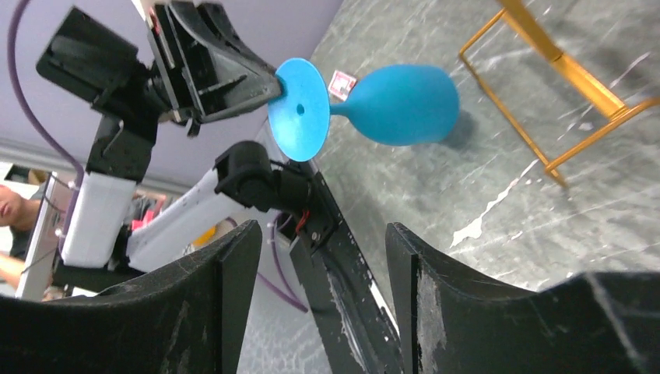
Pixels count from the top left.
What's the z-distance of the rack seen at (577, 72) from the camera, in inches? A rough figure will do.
9
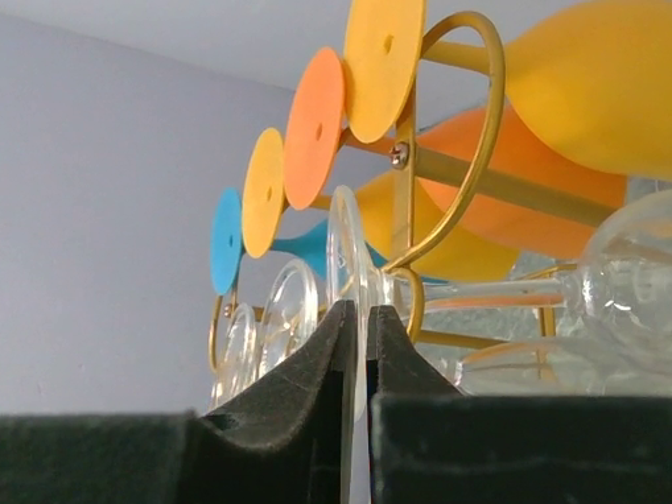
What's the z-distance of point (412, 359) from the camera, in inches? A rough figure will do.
4
